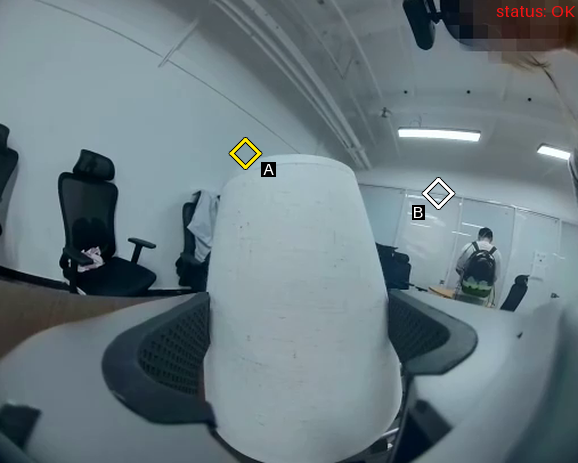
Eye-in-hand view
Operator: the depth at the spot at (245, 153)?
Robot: 1.80m
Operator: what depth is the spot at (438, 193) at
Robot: 2.57m
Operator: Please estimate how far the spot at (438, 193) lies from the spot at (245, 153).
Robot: 3.45m
